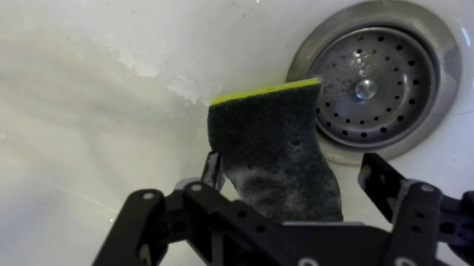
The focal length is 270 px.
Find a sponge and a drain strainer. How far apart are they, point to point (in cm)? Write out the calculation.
Sponge: at (260, 118), depth ≈ 16.9 cm
Drain strainer: at (374, 69), depth ≈ 18.8 cm
Offset in the image plane ≈ 8.8 cm
Depth offset = 18.8 − 16.9 = 1.9 cm
Straight-line distance = √(offset in the image plane² + depth offset²) = √(8.8² + 1.9²) = 9.0 cm
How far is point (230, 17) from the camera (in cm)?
16.8
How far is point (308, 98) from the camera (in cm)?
16.3
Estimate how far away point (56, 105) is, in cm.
19.6
